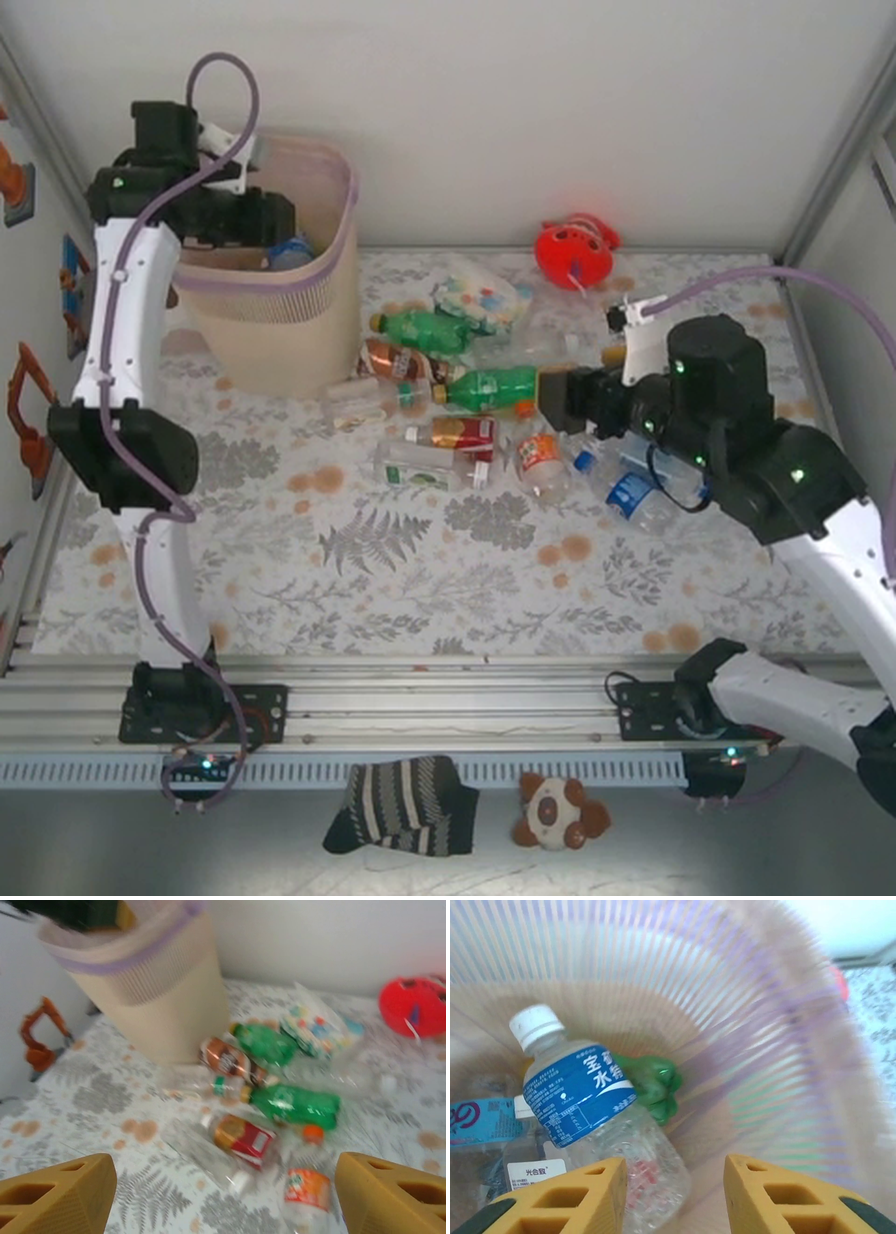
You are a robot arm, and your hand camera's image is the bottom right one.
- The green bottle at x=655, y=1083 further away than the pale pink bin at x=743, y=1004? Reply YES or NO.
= YES
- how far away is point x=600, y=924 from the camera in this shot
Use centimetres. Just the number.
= 15.7
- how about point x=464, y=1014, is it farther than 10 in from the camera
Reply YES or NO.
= NO
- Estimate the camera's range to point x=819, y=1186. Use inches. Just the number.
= 2.6
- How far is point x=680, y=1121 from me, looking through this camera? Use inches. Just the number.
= 10.4
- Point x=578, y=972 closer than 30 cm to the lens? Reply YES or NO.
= YES
